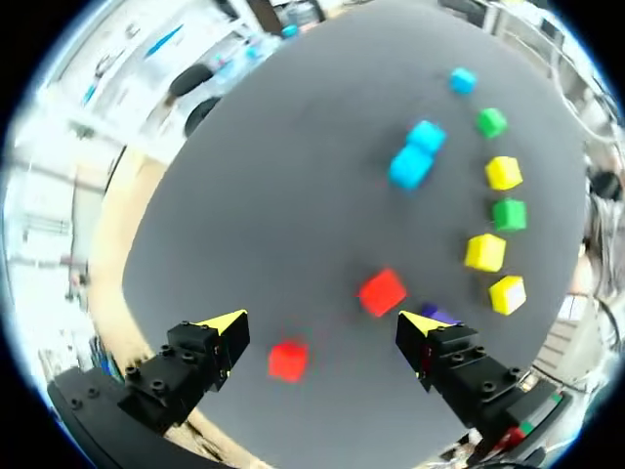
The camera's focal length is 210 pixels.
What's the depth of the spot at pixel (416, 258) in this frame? 0.194 metres.
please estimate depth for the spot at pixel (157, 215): 0.276 metres.
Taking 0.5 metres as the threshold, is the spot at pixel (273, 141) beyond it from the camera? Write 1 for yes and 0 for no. 0
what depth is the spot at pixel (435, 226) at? 0.194 metres.
